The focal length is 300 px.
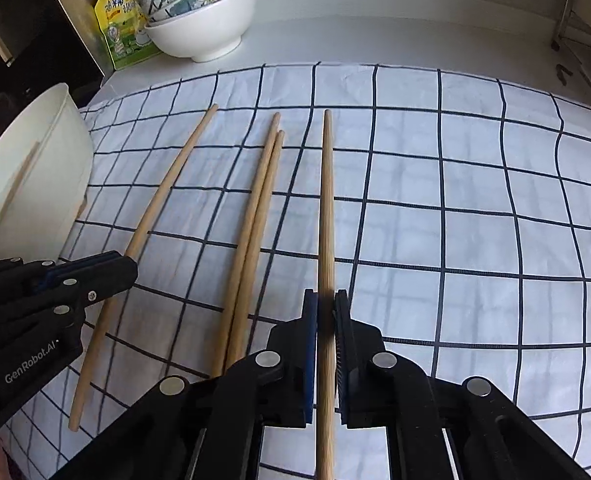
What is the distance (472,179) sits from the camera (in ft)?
0.534

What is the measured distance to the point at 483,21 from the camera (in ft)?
0.788

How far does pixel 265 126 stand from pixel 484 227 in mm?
167

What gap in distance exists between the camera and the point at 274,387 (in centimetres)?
7.2

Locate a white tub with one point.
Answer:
[51,152]

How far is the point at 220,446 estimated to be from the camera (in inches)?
1.96

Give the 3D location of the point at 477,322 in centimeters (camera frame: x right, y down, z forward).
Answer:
(9.0, 4.2, 12.8)

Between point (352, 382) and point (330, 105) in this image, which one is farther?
point (330, 105)

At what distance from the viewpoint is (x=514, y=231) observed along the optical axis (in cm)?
14.1

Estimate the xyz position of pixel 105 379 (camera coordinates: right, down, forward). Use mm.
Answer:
(-127, 91, 155)

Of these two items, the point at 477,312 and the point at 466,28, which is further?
the point at 466,28

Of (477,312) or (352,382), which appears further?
(477,312)

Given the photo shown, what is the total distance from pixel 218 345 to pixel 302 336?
78 millimetres

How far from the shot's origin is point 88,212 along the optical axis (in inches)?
8.97

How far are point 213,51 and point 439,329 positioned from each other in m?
0.342

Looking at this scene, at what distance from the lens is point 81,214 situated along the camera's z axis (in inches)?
9.06

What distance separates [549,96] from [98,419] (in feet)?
1.280

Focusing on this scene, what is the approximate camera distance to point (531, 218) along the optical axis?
0.141 metres
